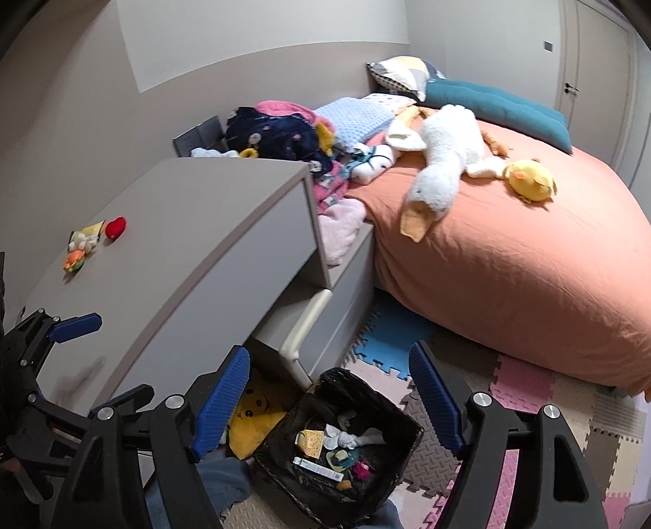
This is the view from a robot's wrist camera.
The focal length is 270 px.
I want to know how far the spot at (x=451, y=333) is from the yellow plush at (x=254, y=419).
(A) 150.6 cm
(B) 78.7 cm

B

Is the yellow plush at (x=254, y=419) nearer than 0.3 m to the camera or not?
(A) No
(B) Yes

A

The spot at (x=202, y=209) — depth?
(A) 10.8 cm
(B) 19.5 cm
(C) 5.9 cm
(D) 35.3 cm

D

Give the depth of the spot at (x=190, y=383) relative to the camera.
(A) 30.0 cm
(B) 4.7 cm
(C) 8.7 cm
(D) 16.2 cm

A

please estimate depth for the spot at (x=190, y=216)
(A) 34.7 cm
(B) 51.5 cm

A

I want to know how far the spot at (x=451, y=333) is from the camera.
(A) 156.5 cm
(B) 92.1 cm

B

